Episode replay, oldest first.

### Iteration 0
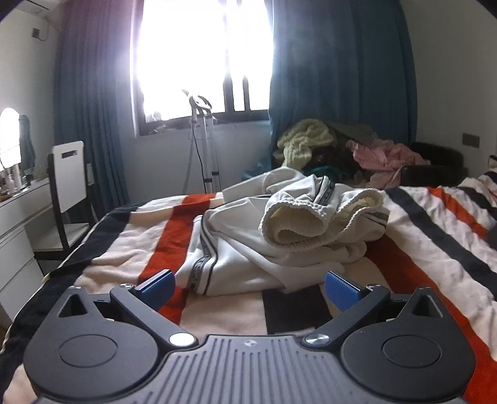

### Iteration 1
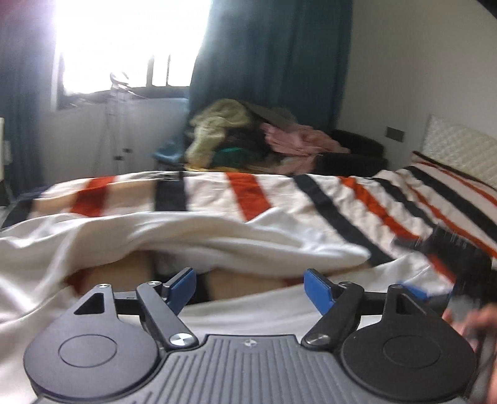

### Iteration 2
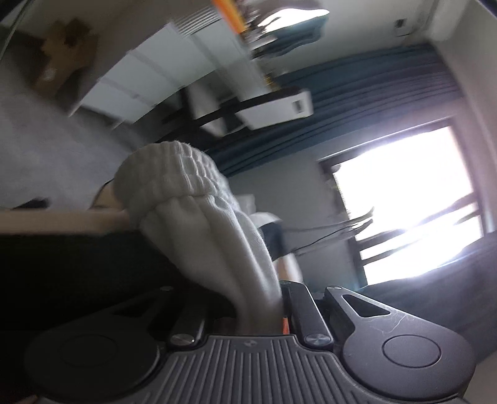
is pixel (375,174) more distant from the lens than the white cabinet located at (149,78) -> Yes
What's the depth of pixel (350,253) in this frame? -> 1.72 m
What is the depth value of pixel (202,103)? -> 1.22 m
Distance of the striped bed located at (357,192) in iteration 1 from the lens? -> 0.73 m
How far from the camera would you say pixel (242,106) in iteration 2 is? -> 1.06 m
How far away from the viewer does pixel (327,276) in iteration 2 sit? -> 1.72 m
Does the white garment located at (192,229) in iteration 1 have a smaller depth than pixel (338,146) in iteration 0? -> Yes
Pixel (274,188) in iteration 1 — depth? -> 0.67 m
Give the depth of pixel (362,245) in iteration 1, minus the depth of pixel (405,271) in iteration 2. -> -1.12 m
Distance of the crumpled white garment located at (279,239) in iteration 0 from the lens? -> 0.37 m
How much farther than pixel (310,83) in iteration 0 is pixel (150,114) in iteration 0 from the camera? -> 0.23 m
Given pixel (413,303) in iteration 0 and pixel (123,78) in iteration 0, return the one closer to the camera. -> Pixel (413,303) in iteration 0
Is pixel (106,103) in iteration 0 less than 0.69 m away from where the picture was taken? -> No
